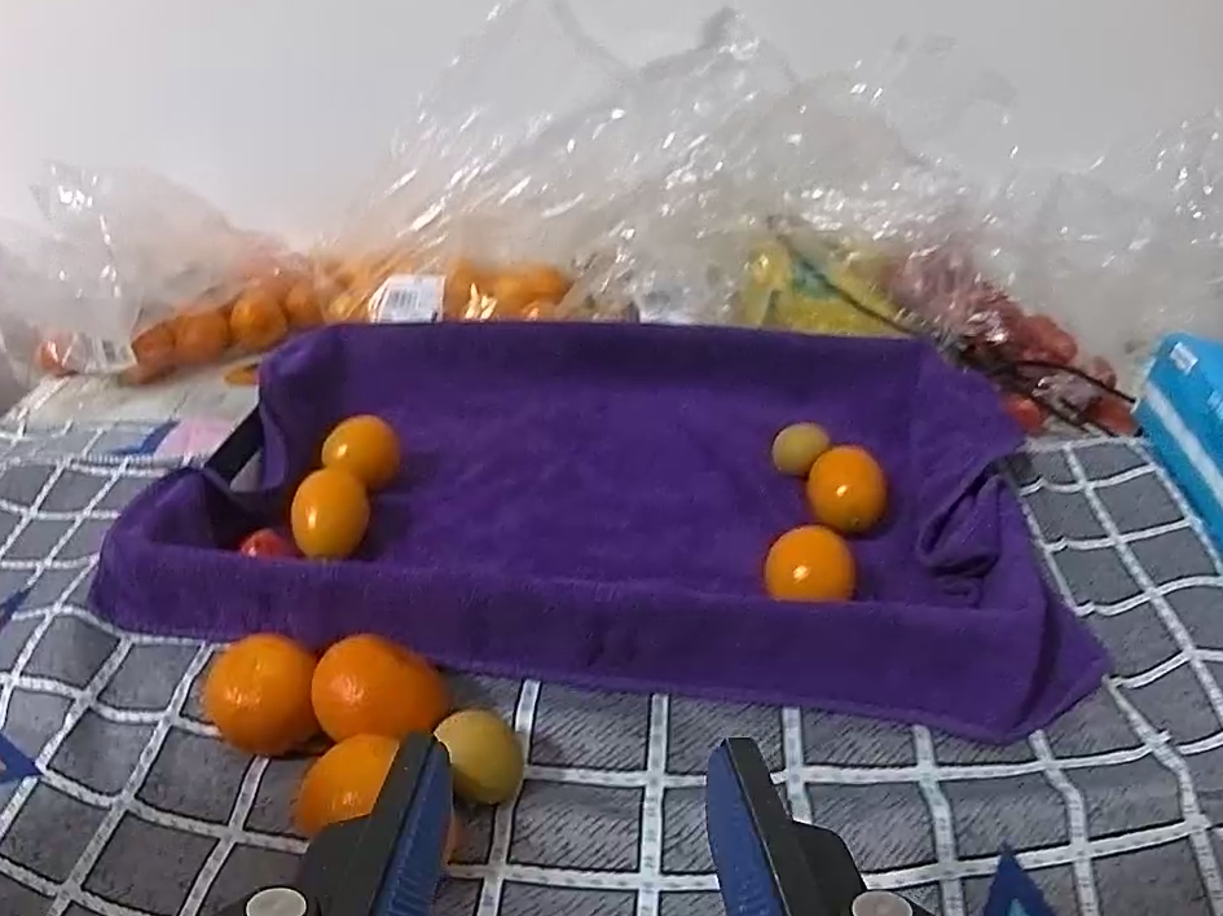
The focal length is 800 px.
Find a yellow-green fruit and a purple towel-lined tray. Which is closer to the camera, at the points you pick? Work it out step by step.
Yellow-green fruit: at (480, 756), depth ≈ 22.0 cm
Purple towel-lined tray: at (602, 505), depth ≈ 33.4 cm
Depths: 22.0 < 33.4
Closer: yellow-green fruit
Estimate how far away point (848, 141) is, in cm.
34.6
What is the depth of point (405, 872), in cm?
8.4
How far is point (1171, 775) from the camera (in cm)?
19.1
